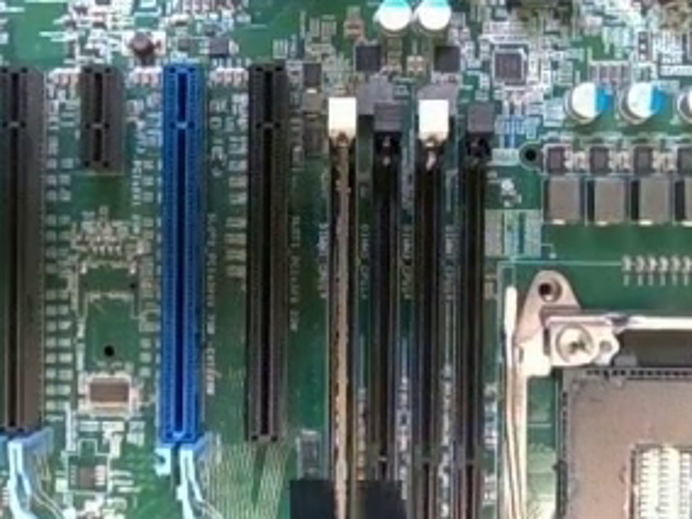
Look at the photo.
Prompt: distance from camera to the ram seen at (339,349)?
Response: roughly 233 mm

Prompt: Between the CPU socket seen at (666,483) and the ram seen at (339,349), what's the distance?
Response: roughly 85 mm

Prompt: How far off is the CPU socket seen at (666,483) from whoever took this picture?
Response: roughly 237 mm

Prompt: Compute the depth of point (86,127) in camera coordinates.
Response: roughly 229 mm

